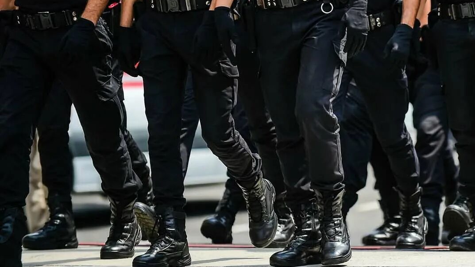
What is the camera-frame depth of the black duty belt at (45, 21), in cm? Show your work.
Edge pixels: (12, 17), (78, 16)
Physical size parallel to the image plane ~ 34.5 cm
Size in pixels = sqrt((78 - 12)**2 + (17 - 16)**2) = 66 px
Focal length ~ 2860 px
Depth = focal length * physical size / size in pixels = 2860 * 34.5 / 66 = 1495.0 cm
